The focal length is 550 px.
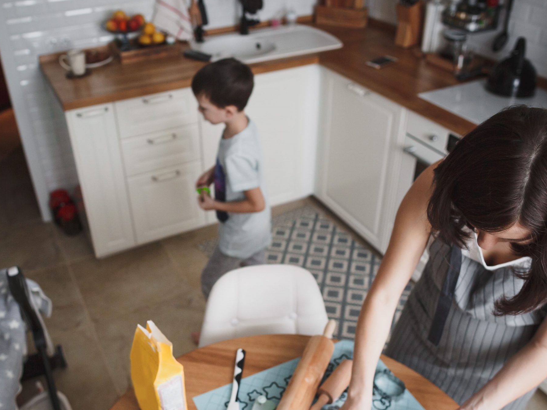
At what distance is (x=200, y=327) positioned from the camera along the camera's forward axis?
2.45m

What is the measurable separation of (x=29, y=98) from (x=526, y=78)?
93.6 inches

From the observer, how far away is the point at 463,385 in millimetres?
1460

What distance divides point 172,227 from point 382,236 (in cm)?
110

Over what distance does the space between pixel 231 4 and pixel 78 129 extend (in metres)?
1.24

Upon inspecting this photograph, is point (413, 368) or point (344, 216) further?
point (344, 216)

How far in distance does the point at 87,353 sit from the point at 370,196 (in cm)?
154

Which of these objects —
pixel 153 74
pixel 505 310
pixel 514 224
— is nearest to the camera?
pixel 514 224

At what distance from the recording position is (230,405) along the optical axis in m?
1.22

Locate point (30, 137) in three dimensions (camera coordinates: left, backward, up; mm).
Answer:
(1318, -2920, 366)

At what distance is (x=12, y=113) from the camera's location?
177 inches

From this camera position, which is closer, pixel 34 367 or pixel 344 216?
pixel 34 367

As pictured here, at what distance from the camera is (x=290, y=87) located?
286cm

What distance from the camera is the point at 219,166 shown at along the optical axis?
1938 mm

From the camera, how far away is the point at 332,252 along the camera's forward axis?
2914 mm

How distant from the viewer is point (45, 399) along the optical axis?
1.83m

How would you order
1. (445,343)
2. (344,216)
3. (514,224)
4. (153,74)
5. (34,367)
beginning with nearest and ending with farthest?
(514,224)
(445,343)
(34,367)
(153,74)
(344,216)

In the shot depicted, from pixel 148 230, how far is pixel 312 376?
180 centimetres

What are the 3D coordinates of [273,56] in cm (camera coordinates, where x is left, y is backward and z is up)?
(0, -278, 75)

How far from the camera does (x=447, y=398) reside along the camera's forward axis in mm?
1305

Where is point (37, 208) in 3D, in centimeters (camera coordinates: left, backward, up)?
(146, -332, -2)

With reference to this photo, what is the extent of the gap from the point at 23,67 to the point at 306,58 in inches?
56.7

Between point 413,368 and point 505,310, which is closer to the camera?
point 505,310
